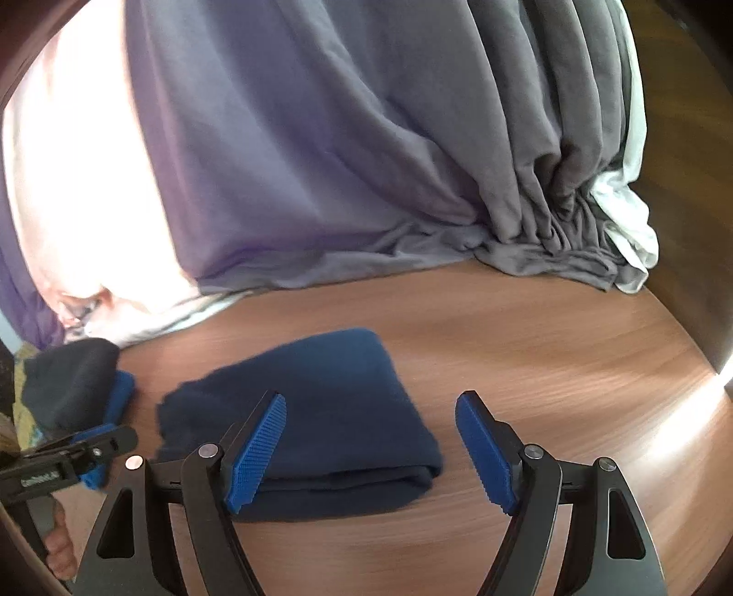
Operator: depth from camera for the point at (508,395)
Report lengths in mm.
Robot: 244
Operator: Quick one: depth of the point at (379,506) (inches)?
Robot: 6.8
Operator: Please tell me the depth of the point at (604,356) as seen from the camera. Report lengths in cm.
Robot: 24.3
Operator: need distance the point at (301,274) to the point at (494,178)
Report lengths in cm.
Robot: 31.3
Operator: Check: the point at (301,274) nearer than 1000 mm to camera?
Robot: Yes
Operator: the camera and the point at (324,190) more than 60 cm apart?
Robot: No
